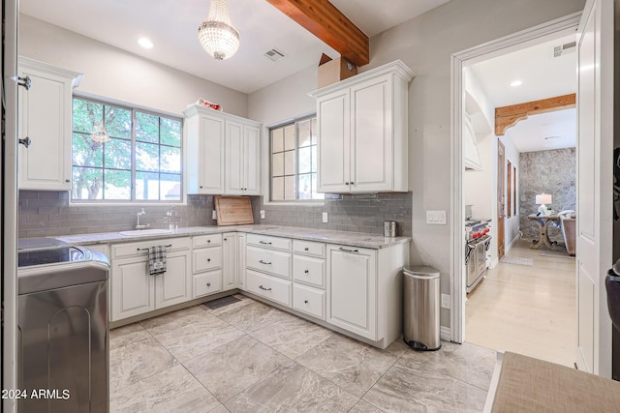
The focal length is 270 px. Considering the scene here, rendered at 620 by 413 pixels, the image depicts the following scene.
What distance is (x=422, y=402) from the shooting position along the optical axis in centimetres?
171

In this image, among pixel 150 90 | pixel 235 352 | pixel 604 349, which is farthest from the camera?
pixel 150 90

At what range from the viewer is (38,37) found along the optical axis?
2.67 meters

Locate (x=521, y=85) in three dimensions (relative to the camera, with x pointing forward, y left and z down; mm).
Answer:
(4062, -3128, -1790)

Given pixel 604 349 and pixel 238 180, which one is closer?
pixel 604 349

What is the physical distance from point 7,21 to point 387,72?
245 centimetres

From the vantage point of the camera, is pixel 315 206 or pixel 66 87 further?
pixel 315 206

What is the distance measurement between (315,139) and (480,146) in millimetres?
3302

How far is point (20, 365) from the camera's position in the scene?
3.66 ft

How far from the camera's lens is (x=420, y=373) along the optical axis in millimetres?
1998

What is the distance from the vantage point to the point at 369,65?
9.96ft

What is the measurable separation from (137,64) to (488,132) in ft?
18.4

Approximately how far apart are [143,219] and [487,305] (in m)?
4.34

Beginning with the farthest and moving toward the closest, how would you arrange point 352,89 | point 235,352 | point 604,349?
1. point 352,89
2. point 235,352
3. point 604,349

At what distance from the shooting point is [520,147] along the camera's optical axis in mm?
8633

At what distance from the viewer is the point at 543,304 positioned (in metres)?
3.29

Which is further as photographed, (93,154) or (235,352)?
(93,154)

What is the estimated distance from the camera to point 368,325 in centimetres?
233

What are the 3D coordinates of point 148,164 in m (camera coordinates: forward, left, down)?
(3.60, 2.11, -0.55)

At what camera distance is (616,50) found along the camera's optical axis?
1313 millimetres

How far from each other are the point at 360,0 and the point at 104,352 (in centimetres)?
315

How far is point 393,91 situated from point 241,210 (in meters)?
2.86

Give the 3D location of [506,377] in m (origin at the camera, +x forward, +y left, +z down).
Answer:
(0.69, -0.49, 0.43)
